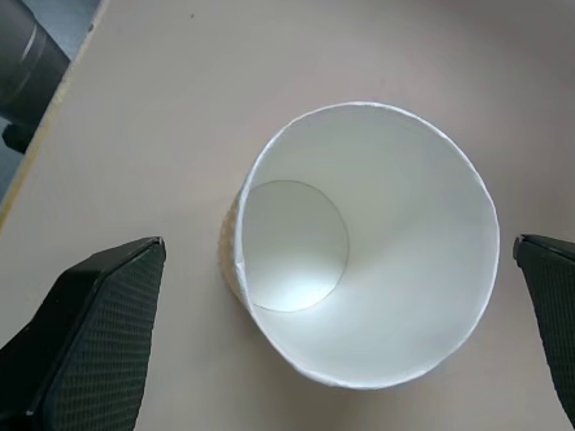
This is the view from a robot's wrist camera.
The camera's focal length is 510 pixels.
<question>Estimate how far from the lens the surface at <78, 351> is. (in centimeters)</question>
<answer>About 6.5 cm</answer>
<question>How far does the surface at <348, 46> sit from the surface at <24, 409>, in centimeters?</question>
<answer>About 21.5 cm</answer>
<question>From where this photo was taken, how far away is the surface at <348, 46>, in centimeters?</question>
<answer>About 23.7 cm</answer>
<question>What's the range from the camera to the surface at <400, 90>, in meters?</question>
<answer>About 0.242 m</answer>
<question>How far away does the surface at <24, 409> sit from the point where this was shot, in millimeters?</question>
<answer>About 57 mm</answer>
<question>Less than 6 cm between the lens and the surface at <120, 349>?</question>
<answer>No</answer>
